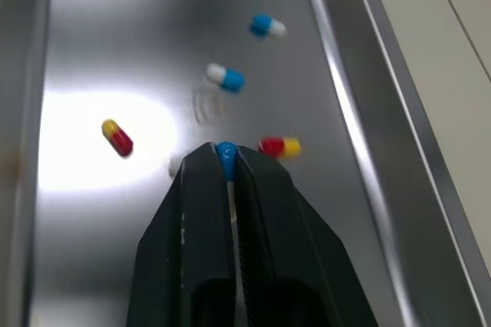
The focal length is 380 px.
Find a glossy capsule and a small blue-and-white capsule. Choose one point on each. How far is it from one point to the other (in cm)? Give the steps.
Glossy capsule: pixel (114, 134), depth ≈ 17.1 cm
Small blue-and-white capsule: pixel (264, 25), depth ≈ 21.7 cm
Difference across the image ≈ 9.8 cm
Depth difference = 21.7 − 17.1 = 4.6 cm
Distance = √(difference across the image² + depth difference²) = √(9.8² + 4.6²) = 10.8 cm
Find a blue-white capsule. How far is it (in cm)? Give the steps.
Pixel: (229, 79)
Edge pixels: (206, 71), (243, 85)
Apparent size = √((243 − 206)² + (85 − 71)²) = 40 px
Real size ≈ 2.0 cm
Depth = focal length × real size / apparent size = 380 × 2.0 / 40 = 19.0 cm
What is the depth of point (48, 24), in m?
0.192
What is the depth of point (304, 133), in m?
0.198
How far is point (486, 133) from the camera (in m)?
0.218
